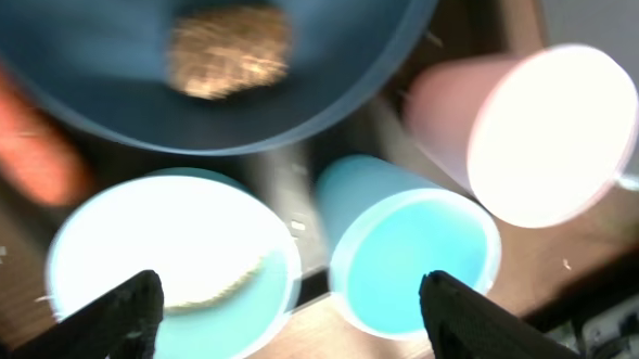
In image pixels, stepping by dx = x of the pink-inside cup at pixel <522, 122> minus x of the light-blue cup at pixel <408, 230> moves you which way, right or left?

Right.

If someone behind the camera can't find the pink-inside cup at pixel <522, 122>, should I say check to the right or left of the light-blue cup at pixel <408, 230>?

Right.

